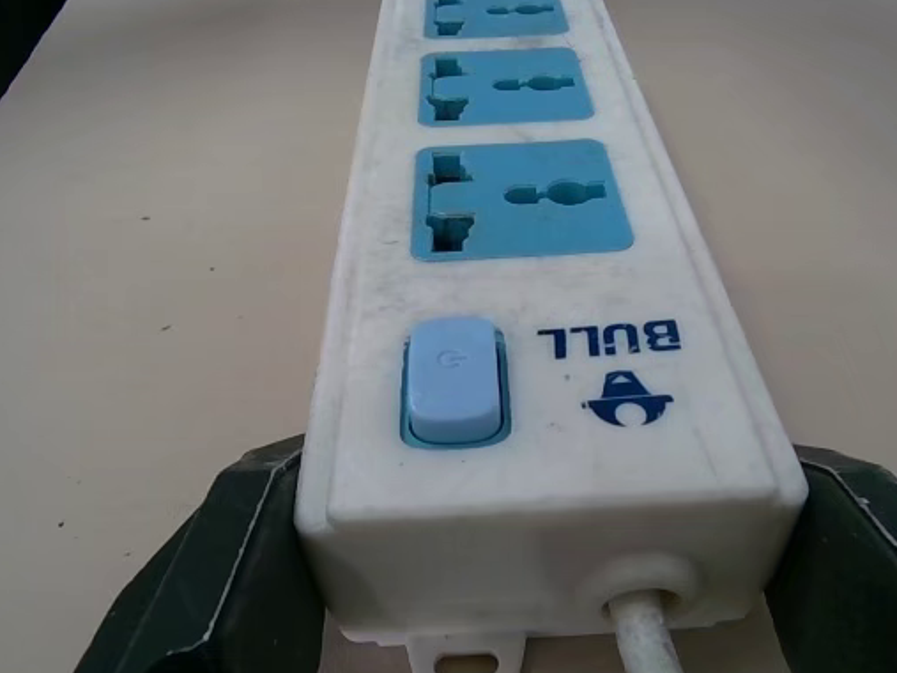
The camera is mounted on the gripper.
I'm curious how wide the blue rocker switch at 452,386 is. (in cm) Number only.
1.1
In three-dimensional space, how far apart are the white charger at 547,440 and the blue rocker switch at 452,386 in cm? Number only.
1.2
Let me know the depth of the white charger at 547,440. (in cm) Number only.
7.7
